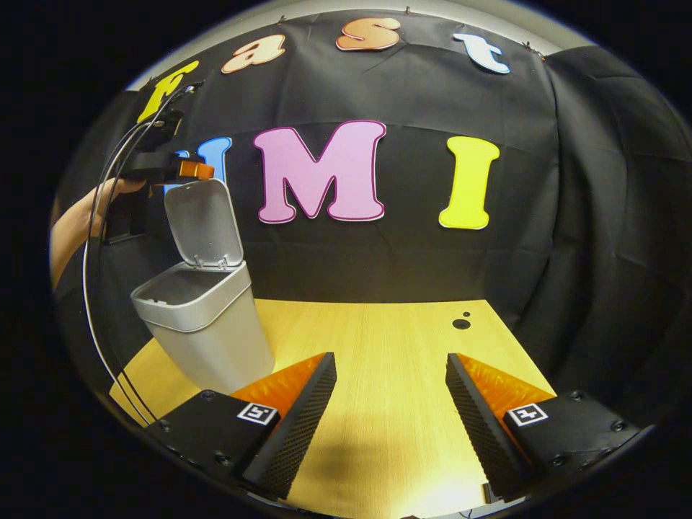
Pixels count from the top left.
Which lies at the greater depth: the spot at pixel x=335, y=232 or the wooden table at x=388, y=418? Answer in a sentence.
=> My answer is the spot at pixel x=335, y=232.
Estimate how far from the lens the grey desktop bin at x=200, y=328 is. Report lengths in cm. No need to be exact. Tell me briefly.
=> Approximately 28 cm.
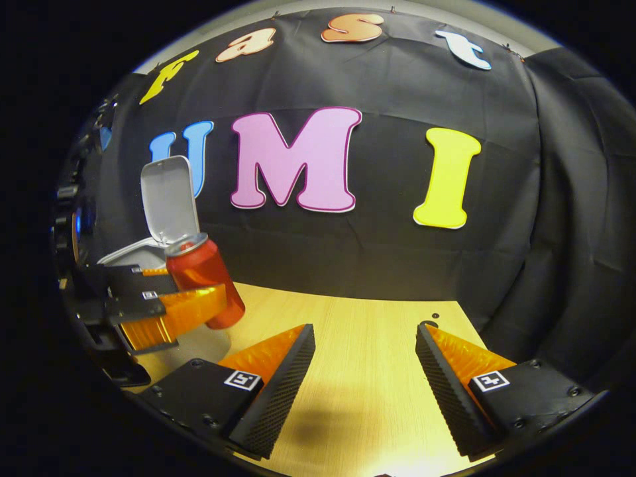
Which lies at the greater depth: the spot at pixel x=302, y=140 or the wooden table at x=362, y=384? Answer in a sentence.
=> My answer is the spot at pixel x=302, y=140.
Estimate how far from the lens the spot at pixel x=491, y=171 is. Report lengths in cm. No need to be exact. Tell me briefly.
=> Approximately 41 cm.
